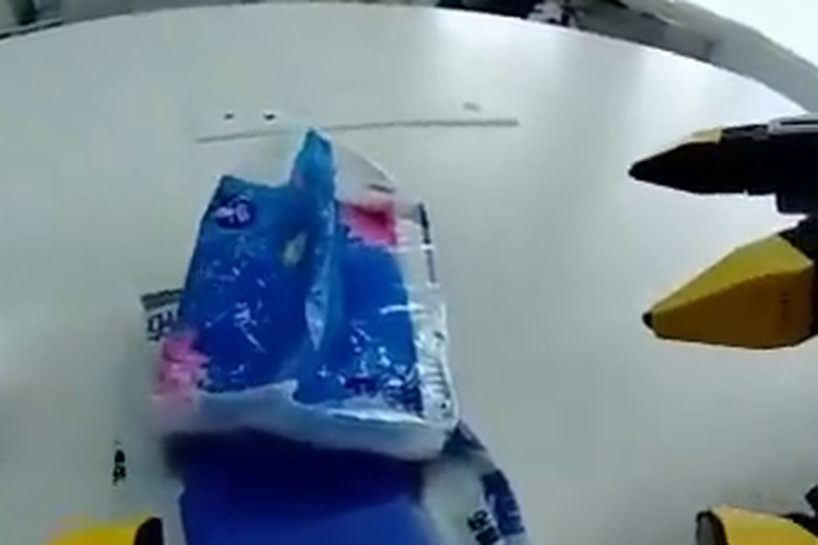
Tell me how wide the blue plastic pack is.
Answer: 0.104 m
